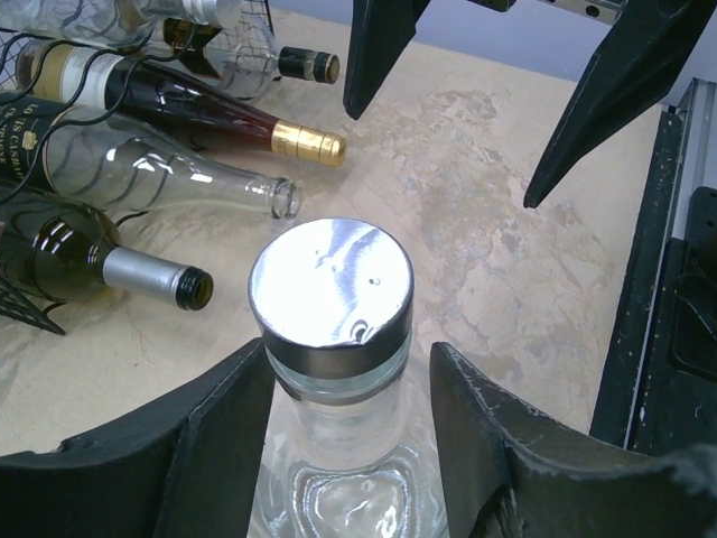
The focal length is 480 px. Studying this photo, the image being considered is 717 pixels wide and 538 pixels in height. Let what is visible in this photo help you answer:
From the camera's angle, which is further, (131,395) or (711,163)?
(711,163)

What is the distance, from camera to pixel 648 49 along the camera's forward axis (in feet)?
0.499

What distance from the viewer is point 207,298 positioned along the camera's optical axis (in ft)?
1.088

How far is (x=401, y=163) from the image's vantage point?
1.564 ft

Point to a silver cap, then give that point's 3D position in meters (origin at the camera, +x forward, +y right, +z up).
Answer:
(332,280), at (0.101, -0.005, -0.002)

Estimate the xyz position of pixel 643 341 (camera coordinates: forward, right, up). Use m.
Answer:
(0.351, 0.213, -0.054)

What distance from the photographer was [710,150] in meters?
0.476

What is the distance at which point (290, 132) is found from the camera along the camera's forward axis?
43.3cm

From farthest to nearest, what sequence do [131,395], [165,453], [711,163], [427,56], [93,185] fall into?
1. [427,56]
2. [711,163]
3. [93,185]
4. [131,395]
5. [165,453]

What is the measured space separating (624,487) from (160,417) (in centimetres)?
7.4

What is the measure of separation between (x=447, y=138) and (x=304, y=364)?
440mm

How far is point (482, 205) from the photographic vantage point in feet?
1.439

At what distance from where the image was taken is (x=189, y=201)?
38.6cm

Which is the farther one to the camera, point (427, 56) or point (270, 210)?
point (427, 56)

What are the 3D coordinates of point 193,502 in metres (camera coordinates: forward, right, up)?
(0.081, -0.027, -0.039)

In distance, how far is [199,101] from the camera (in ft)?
1.454

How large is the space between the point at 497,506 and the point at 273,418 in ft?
0.884

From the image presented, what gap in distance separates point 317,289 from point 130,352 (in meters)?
0.305
